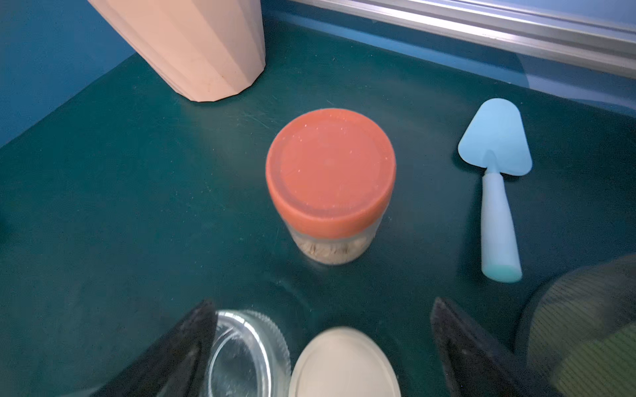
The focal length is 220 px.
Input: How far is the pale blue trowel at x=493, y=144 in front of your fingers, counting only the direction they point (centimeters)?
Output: 19 centimeters
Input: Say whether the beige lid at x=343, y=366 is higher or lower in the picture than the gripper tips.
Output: lower
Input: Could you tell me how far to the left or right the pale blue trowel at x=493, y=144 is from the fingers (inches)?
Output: right 8 inches
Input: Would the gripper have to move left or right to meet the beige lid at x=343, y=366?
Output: right
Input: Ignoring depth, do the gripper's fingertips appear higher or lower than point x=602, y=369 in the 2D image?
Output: higher
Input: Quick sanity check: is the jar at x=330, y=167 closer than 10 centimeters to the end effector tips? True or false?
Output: true
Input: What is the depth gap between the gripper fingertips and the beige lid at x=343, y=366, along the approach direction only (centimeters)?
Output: 3 centimeters
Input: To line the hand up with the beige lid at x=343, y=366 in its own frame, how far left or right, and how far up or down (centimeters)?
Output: right 2 centimeters, down 10 centimeters
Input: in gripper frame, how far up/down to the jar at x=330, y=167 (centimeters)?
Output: up 4 centimeters
